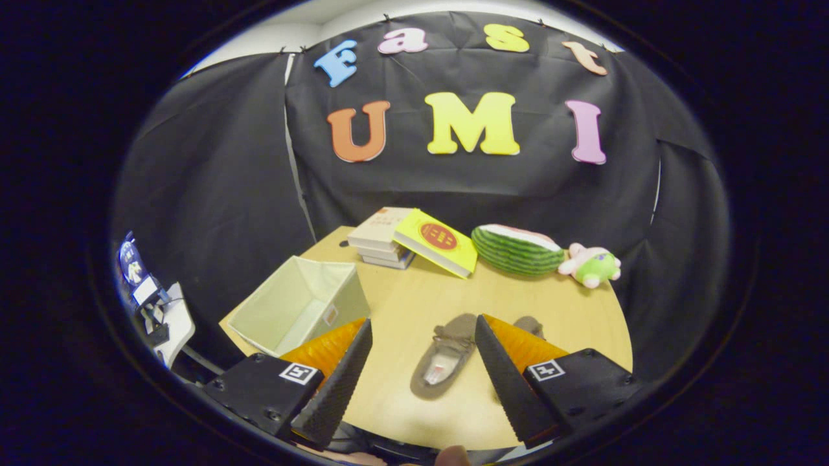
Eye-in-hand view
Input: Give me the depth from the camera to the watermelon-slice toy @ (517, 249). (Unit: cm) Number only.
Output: 53.5
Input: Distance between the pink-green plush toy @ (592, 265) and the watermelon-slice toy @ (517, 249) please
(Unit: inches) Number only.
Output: 9.6
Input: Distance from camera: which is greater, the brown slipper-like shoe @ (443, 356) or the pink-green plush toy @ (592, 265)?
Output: pink-green plush toy
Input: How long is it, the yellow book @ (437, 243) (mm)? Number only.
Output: 271
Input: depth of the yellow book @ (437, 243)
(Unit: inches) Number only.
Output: 24.7
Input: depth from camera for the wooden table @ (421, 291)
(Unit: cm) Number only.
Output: 57.5
